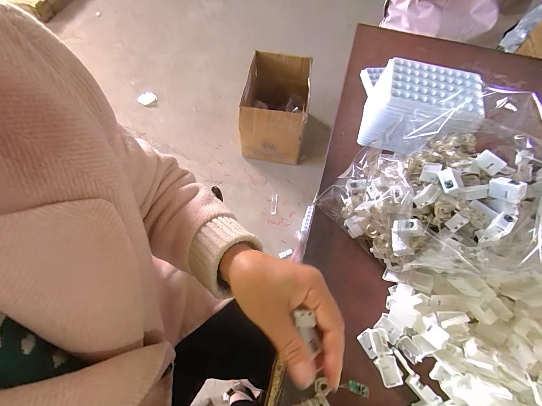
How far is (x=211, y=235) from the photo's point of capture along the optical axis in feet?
0.885

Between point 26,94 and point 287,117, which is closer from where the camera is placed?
point 26,94

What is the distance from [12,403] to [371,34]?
744 millimetres

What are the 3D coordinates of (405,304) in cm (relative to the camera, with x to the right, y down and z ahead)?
(15.1, 11.4, 29.6)

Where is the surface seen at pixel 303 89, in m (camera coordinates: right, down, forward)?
(0.160, -0.562, 1.307)

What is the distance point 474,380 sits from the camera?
253 mm

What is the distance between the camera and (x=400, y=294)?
31.5 centimetres

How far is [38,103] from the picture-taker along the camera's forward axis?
174 millimetres

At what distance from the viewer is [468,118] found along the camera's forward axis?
1.138 feet

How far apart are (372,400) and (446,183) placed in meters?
0.245

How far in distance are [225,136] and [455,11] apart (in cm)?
96.9

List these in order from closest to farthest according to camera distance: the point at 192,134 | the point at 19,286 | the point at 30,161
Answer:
the point at 19,286
the point at 30,161
the point at 192,134

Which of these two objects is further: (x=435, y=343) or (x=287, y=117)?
(x=287, y=117)

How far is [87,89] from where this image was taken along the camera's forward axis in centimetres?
20.3

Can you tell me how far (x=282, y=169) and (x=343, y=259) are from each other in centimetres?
93.2

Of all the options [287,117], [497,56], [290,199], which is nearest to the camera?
[497,56]

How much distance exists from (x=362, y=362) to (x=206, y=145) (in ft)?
3.999

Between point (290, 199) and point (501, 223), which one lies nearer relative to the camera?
point (501, 223)

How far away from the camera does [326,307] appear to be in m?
0.221

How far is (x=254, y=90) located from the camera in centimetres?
135.8

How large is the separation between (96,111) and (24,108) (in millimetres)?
44

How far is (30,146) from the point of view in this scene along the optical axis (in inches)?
7.04

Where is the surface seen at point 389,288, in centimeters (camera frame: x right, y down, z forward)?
(15.0, 10.8, 33.5)
